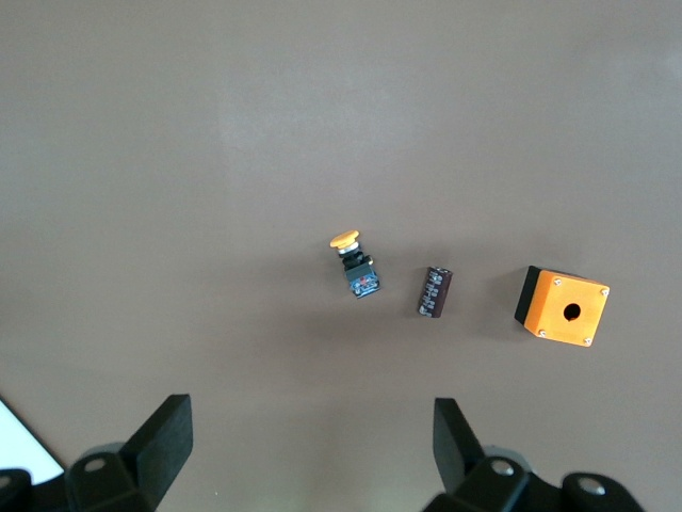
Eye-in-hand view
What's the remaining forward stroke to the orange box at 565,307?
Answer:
It's 33.3cm.
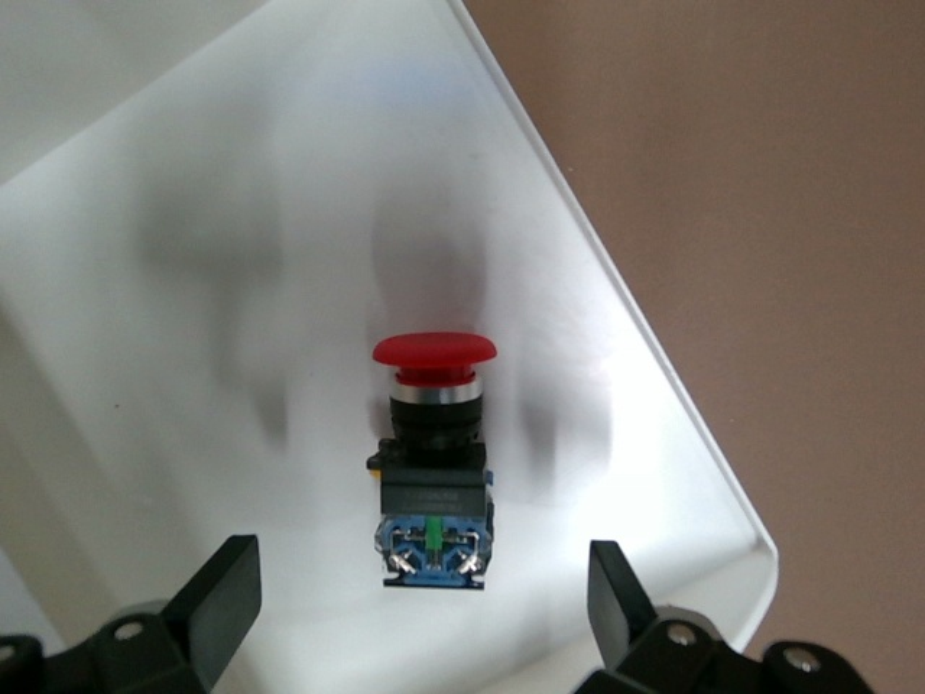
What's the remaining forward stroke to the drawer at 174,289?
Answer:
It's 4.9cm.
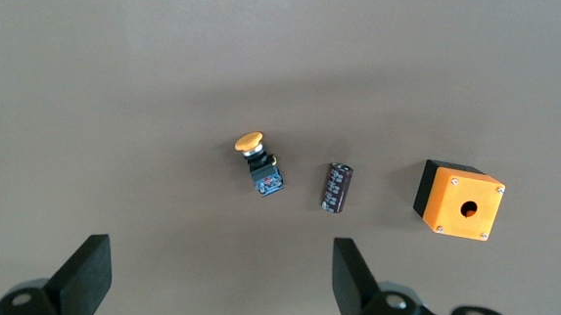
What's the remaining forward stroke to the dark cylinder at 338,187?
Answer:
It's 32.4cm.
